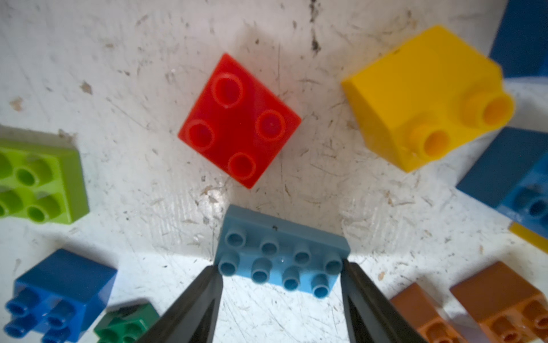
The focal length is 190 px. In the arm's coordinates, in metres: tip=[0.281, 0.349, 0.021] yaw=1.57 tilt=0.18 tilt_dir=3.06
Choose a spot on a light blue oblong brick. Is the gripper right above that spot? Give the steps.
Light blue oblong brick: pixel (282, 255)
Going straight down, the gripper lands at: (279, 277)
Offset right in the image ≈ 0.002 m
Offset up in the image ≈ 0.012 m
Image right, in the arm's axes = (cos(yaw), sin(yaw)) = (cos(1.57), sin(1.57)) = (0.001, 1.000)
Image up, in the arm's axes = (-sin(yaw), cos(yaw)) = (-1.000, 0.001)
Move = offset right · image right + offset up · image up = 0.002 · (0.001, 1.000) + 0.012 · (-1.000, 0.001) = (-0.012, 0.002) m
Target = tip + move = (0.281, 0.349) + (-0.012, 0.002) = (0.269, 0.351) m
Length of the move = √((-0.012)² + 0.002²) = 0.012 m
Lined up (within 0.02 m)? 0.012 < 0.02, so yes
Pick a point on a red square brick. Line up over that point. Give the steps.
Red square brick: pixel (239, 120)
Going straight down, the gripper lands at: (279, 277)
Offset right in the image ≈ -0.014 m
Offset up in the image ≈ 0.071 m
Image right, in the arm's axes = (cos(yaw), sin(yaw)) = (cos(1.57), sin(1.57)) = (0.001, 1.000)
Image up, in the arm's axes = (-sin(yaw), cos(yaw)) = (-1.000, 0.001)
Move = offset right · image right + offset up · image up = -0.014 · (0.001, 1.000) + 0.071 · (-1.000, 0.001) = (-0.071, -0.014) m
Target = tip + move = (0.281, 0.349) + (-0.071, -0.014) = (0.210, 0.335) m
Length of the move = √((-0.071)² + (-0.014)²) = 0.072 m
Lined up before moving (within 0.02 m)? 0.072 ≥ 0.02, so no
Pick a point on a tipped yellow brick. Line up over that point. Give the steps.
Tipped yellow brick: pixel (424, 98)
Going straight down, the gripper lands at: (279, 277)
Offset right in the image ≈ 0.043 m
Offset up in the image ≈ 0.078 m
Image right, in the arm's axes = (cos(yaw), sin(yaw)) = (cos(1.57), sin(1.57)) = (0.001, 1.000)
Image up, in the arm's axes = (-sin(yaw), cos(yaw)) = (-1.000, 0.001)
Move = offset right · image right + offset up · image up = 0.043 · (0.001, 1.000) + 0.078 · (-1.000, 0.001) = (-0.078, 0.043) m
Target = tip + move = (0.281, 0.349) + (-0.078, 0.043) = (0.203, 0.392) m
Length of the move = √((-0.078)² + 0.043²) = 0.089 m
Lined up before moving (within 0.02 m)? 0.089 ≥ 0.02, so no
